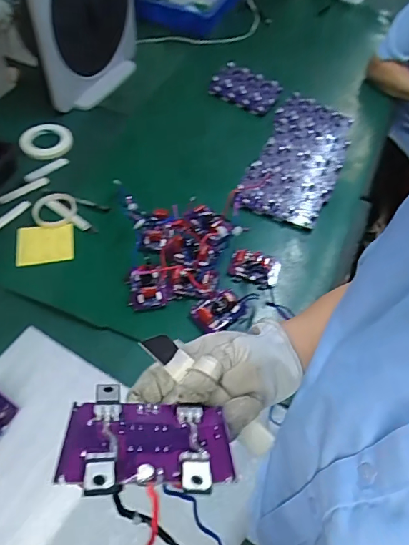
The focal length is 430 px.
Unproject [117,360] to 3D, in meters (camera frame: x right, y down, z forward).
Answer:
(-0.149, 0.152, 0.740)

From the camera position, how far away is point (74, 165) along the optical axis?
107.7cm

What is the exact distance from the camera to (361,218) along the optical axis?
97.2 cm

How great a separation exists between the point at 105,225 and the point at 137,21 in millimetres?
778

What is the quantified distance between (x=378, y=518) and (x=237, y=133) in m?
1.12

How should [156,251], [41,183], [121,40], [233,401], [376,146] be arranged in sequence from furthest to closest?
1. [121,40]
2. [376,146]
3. [41,183]
4. [156,251]
5. [233,401]

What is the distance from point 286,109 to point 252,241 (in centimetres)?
46.5

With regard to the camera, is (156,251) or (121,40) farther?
(121,40)

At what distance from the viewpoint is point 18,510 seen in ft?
1.96

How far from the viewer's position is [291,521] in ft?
1.09

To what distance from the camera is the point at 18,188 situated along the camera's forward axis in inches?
38.65

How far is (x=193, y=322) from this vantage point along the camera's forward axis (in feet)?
2.65

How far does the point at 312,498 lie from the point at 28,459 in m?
0.48

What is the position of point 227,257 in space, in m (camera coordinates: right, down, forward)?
(0.046, -0.031, 0.879)

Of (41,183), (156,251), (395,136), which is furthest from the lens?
(395,136)

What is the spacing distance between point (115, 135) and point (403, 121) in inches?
36.38

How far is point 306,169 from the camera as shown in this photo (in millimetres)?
1028

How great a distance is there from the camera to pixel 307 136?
1.11 metres

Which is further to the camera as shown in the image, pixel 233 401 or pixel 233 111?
pixel 233 111

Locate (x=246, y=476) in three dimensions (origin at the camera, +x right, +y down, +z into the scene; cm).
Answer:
(3.6, 17.8, 37.5)

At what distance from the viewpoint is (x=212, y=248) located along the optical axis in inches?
34.75

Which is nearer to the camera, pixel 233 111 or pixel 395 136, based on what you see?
pixel 233 111

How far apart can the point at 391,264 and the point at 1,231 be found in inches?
32.19
